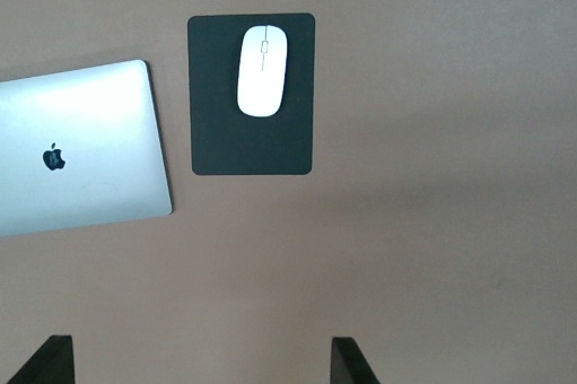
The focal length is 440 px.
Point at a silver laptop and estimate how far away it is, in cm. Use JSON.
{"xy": [57, 150], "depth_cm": 60.0}
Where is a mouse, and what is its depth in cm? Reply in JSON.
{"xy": [264, 48], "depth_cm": 54.7}
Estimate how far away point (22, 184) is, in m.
0.614
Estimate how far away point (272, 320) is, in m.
0.650
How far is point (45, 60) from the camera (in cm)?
58.0
